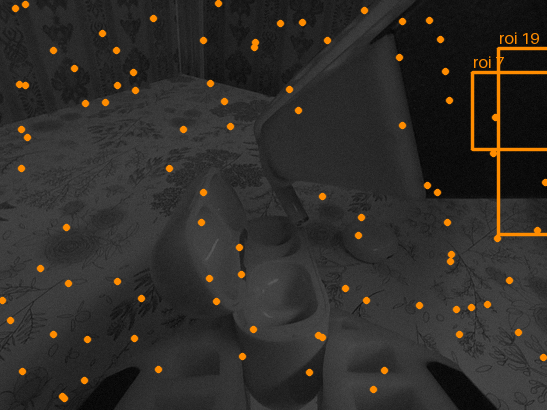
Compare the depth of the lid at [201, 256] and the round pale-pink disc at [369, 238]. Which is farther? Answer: round pale-pink disc
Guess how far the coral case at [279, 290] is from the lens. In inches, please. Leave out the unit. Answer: 3
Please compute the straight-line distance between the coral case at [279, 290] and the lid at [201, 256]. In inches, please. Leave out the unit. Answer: 1
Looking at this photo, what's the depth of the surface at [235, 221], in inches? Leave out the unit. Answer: 4
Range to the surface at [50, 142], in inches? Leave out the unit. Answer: 16
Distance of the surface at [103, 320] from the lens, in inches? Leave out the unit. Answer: 9
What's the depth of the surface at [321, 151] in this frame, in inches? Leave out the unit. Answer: 3
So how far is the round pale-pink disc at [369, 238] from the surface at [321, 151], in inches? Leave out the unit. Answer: 9
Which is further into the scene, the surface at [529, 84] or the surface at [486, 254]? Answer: surface at [486, 254]
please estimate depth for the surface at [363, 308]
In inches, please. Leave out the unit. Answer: 10
